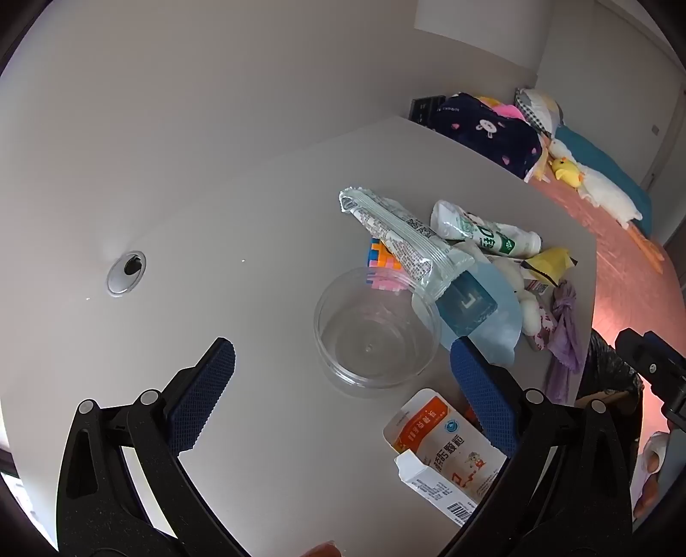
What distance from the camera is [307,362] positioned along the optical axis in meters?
0.201

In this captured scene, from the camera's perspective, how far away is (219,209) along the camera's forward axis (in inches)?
11.81

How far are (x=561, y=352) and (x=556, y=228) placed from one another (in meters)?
0.241

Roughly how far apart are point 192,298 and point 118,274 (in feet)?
0.421

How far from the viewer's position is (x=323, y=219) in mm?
295

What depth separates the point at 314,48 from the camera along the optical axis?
0.267m

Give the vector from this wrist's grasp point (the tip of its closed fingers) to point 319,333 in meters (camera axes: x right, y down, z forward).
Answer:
(-0.021, 0.016, 0.085)

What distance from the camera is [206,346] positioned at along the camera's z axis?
7.86 inches

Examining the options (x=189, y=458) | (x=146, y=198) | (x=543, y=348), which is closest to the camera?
(x=189, y=458)

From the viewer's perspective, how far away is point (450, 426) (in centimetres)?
16.0

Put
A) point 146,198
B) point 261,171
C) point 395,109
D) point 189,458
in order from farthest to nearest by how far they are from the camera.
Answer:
1. point 395,109
2. point 261,171
3. point 146,198
4. point 189,458

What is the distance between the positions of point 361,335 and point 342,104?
1.232ft

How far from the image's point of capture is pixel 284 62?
0.839 ft

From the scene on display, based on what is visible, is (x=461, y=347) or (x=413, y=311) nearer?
(x=461, y=347)

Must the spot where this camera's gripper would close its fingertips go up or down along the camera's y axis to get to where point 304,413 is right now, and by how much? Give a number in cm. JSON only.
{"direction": "down", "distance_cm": 7.1}

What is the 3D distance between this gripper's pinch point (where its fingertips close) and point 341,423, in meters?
0.088

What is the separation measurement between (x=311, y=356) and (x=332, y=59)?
39.7 centimetres

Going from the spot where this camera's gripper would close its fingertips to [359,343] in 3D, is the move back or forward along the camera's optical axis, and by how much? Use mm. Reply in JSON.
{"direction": "forward", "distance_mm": 82}

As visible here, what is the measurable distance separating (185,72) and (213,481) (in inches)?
15.02

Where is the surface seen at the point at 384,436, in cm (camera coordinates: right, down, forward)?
(2.9, 12.2, 16.8)

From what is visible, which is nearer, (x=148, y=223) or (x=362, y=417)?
(x=362, y=417)

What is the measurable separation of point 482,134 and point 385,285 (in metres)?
0.509

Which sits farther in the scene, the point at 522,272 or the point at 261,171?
the point at 261,171

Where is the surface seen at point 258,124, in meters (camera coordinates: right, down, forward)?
(-0.117, -0.199, 0.301)

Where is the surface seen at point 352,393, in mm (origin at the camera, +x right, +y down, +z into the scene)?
(5, 92, 188)

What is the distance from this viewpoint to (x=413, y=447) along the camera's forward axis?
154 mm

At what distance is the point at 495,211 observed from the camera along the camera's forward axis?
0.332 meters
